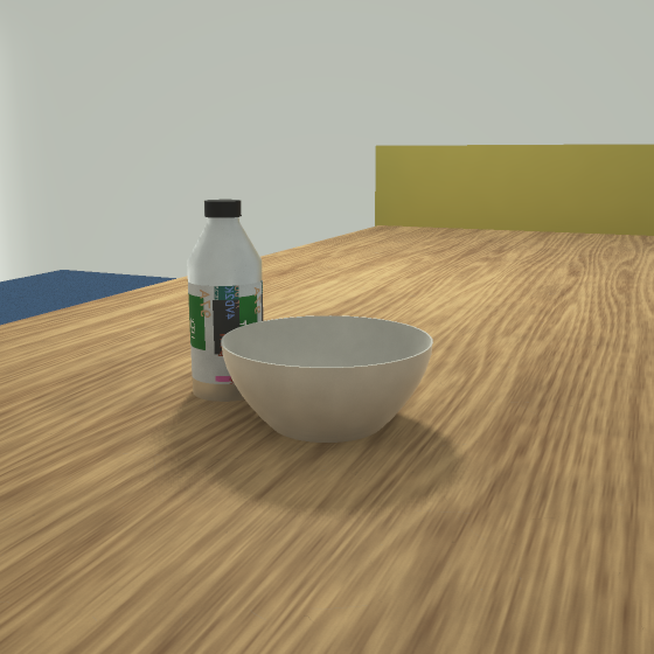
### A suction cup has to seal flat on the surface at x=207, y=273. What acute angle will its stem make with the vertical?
90 degrees

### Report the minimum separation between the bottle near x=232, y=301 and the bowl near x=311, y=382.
0.6 cm

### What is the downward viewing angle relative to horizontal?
13 degrees

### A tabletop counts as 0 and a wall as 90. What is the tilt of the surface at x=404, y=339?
77 degrees

